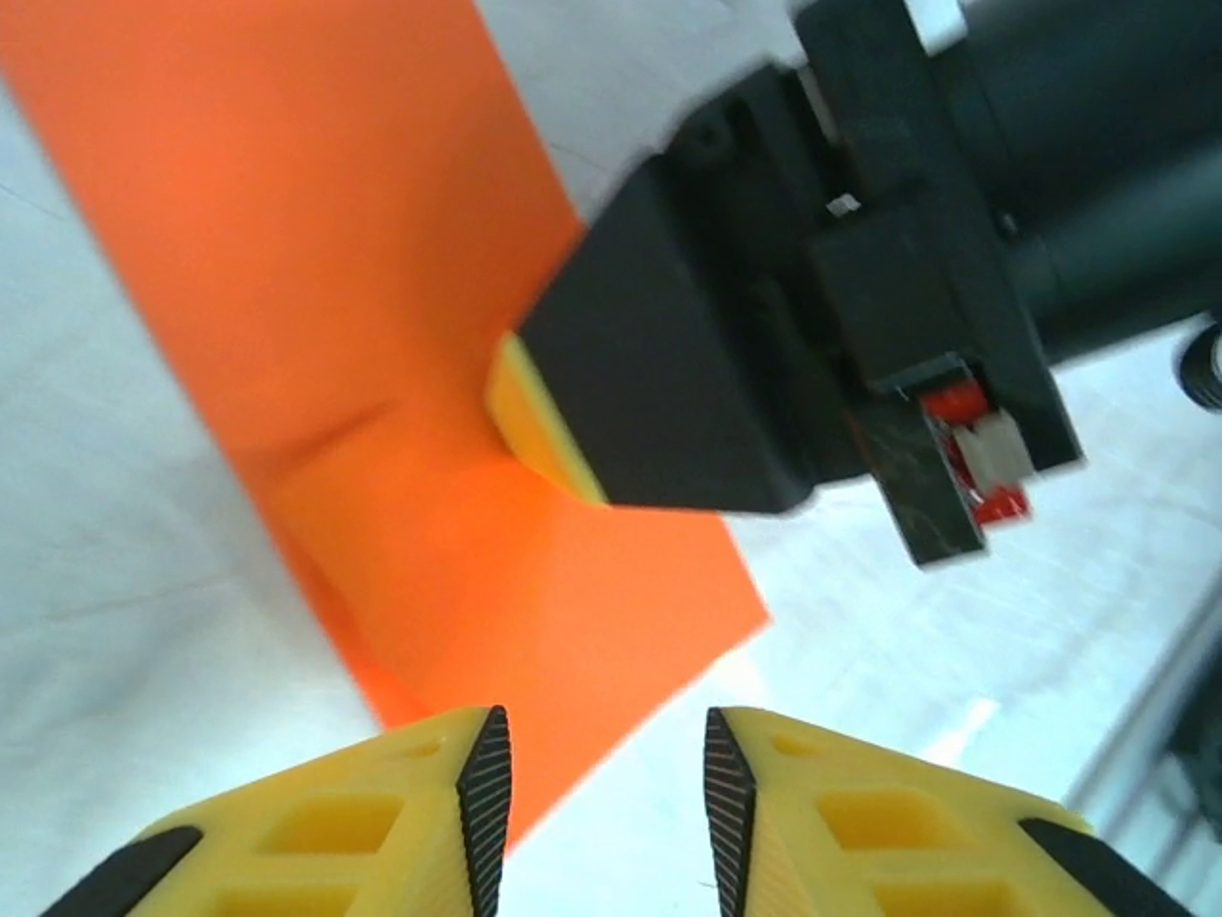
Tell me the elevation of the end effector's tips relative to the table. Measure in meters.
Approx. 0.074 m.
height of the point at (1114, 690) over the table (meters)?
Approx. 0.000 m.
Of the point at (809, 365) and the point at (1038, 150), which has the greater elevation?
The point at (1038, 150).
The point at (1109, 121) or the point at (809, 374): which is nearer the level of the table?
The point at (809, 374).
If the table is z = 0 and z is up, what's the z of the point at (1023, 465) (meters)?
Approx. 0.102 m.
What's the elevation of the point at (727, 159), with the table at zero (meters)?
Approx. 0.072 m.
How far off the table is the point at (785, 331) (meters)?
Approx. 0.070 m.
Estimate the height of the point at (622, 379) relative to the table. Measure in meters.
Approx. 0.053 m.
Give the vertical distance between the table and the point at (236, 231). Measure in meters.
Approx. 0.000 m.
